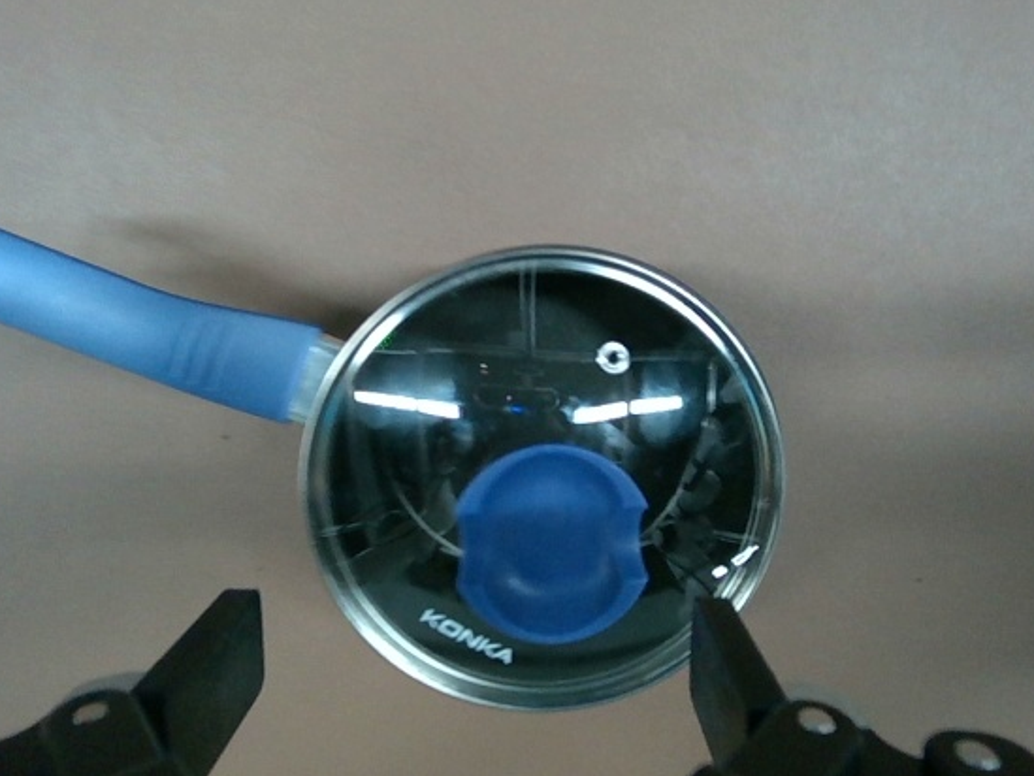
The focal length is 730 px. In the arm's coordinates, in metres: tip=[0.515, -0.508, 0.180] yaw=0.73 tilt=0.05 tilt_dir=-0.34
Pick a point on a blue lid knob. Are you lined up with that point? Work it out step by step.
Blue lid knob: at (552, 571)
Going straight down, the gripper lands at: (484, 550)
Error right in the picture ≈ 0.020 m
Error up in the picture ≈ -0.009 m
Picture right, in the arm's axes = (cos(yaw), sin(yaw)) = (cos(0.73), sin(0.73)) = (0.745, 0.667)
Picture up, in the arm's axes = (-sin(yaw), cos(yaw)) = (-0.667, 0.745)
Move = error right × picture right + error up × picture up = 0.020 × (0.745, 0.667) + (-0.009) × (-0.667, 0.745) = (0.021, 0.007) m
Target = tip + move = (0.515, -0.508) + (0.021, 0.007) = (0.536, -0.501) m
Distance to move = √(0.021² + 0.007²) = 0.022 m
Lined up (within 0.02 m)? 0.022 ≥ 0.02, so no
